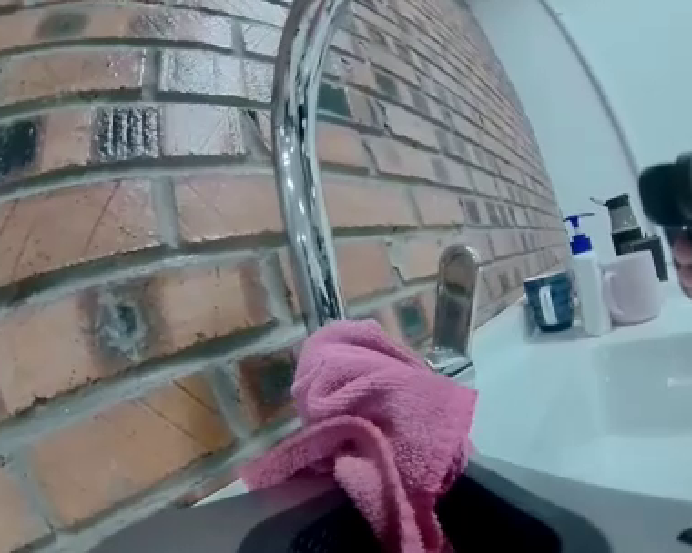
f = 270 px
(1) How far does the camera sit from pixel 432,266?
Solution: approx. 31.4 centimetres
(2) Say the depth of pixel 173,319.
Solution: approx. 15.5 centimetres
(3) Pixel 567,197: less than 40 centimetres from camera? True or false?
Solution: false
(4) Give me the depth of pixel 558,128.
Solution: approx. 99.9 centimetres
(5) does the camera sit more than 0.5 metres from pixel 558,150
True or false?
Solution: true
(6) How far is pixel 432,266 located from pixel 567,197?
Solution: approx. 120.1 centimetres
